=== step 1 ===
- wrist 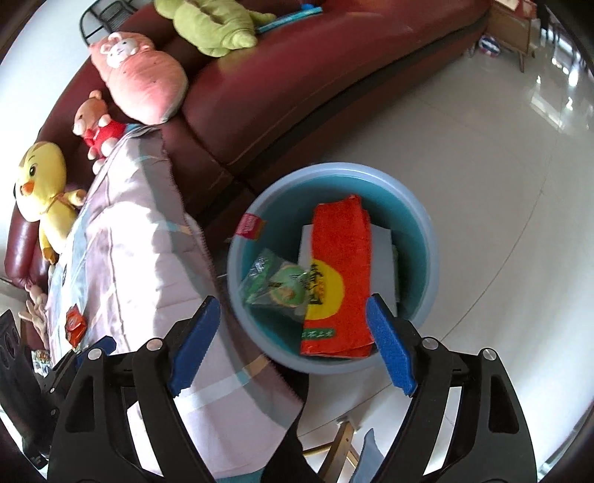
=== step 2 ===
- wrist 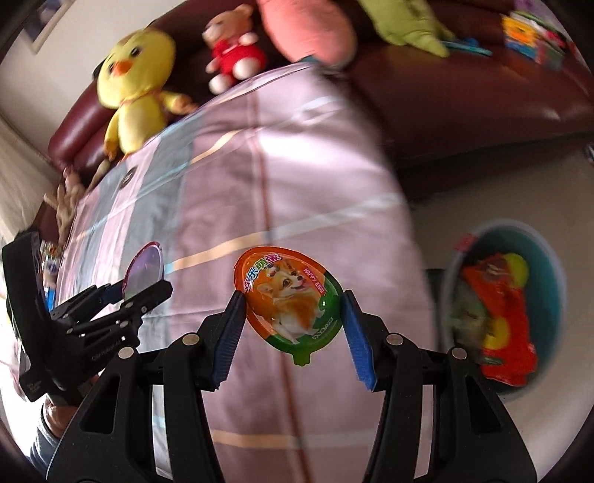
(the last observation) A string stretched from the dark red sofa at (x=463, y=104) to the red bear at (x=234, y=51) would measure 67.1 cm.
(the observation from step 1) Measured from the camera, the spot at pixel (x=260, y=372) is 22.4 cm away.
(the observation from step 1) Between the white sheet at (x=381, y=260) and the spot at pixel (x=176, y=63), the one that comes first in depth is the white sheet at (x=381, y=260).
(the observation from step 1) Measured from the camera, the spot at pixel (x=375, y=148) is 73.1 cm away.
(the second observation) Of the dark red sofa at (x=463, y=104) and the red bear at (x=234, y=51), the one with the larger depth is the red bear.
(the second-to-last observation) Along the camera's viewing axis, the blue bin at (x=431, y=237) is 19.5 cm out.
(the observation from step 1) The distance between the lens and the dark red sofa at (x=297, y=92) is 44.3 cm.
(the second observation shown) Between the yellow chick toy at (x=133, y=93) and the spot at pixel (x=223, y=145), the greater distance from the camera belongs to the yellow chick toy at (x=133, y=93).
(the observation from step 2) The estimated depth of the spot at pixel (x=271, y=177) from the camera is 27.7 cm.
